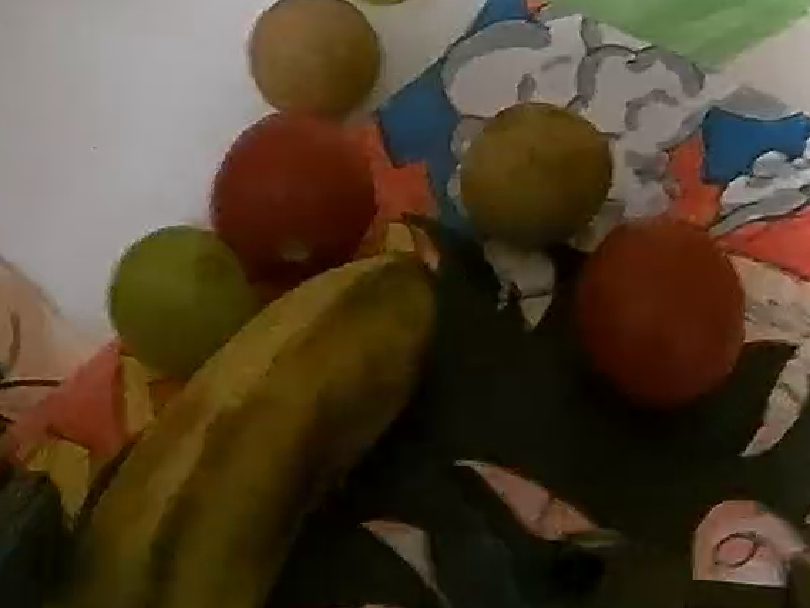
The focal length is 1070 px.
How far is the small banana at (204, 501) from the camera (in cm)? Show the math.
Physical size ≈ 2.6 cm
Opposite edges: (126, 459), (288, 546)
Apparent size = √((288 − 126)² + (546 − 459)²) = 184 px
Depth = focal length × physical size / apparent size = 1070 × 2.6 / 184 = 15.1 cm
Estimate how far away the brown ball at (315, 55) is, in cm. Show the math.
Physical size ≈ 2.7 cm
Opposite edges: (248, 55), (379, 55)
Apparent size = 379 − 248 = 131 px
Depth = focal length × physical size / apparent size = 1070 × 2.7 / 131 = 22.1 cm
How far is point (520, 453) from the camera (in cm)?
17.0
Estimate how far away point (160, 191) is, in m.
0.22
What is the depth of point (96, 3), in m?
0.26
